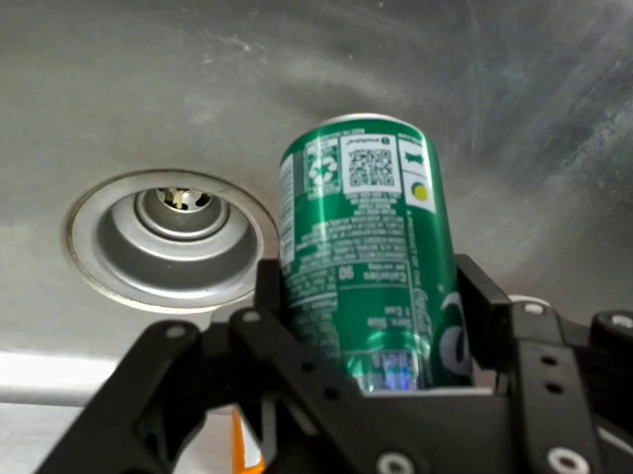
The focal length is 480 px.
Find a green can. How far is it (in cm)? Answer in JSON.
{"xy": [370, 257], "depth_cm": 13.5}
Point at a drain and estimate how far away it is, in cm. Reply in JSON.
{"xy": [171, 240], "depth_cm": 31.1}
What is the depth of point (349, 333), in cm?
12.8
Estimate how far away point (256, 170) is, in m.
0.231
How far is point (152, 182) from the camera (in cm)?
23.4
